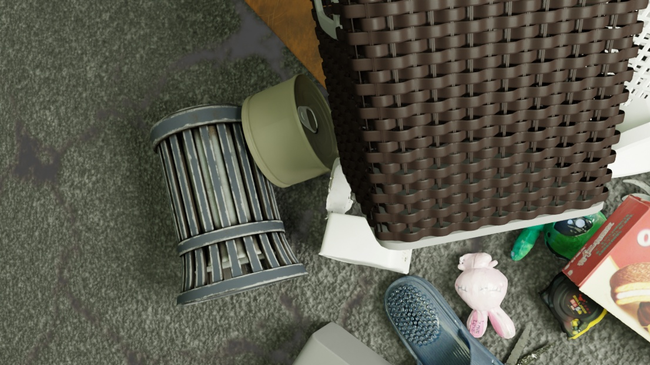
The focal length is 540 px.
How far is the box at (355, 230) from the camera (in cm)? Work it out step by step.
Edges: (338, 158), (321, 255)
Physical size ~ 12.4 cm
Size in the image = sqrt((338 - 321)**2 + (255 - 158)**2) = 98 px
Distance from the camera = focal length * physical size / size in the image = 540 * 12.4 / 98 = 68.3 cm
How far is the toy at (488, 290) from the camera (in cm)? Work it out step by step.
Edges: (466, 253), (480, 337)
Physical size ~ 10.6 cm
Size in the image = sqrt((480 - 466)**2 + (337 - 253)**2) = 85 px
Distance from the camera = focal length * physical size / size in the image = 540 * 10.6 / 85 = 67.3 cm
